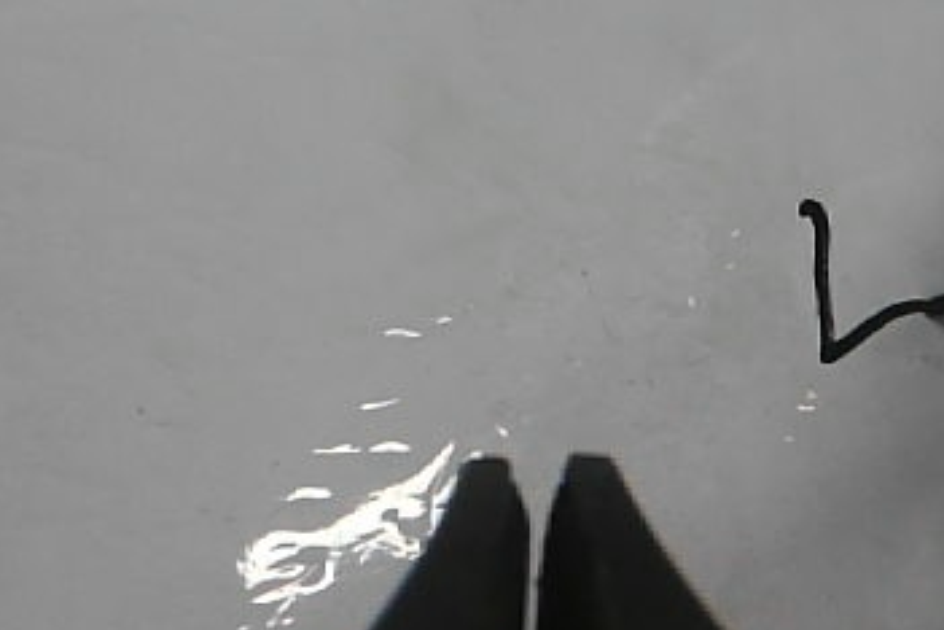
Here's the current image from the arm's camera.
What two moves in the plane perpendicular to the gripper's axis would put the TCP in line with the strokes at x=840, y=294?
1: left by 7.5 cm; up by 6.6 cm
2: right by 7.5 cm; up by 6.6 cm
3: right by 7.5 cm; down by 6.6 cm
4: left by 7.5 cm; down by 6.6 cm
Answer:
3
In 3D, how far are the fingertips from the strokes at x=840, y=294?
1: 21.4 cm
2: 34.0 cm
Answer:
1
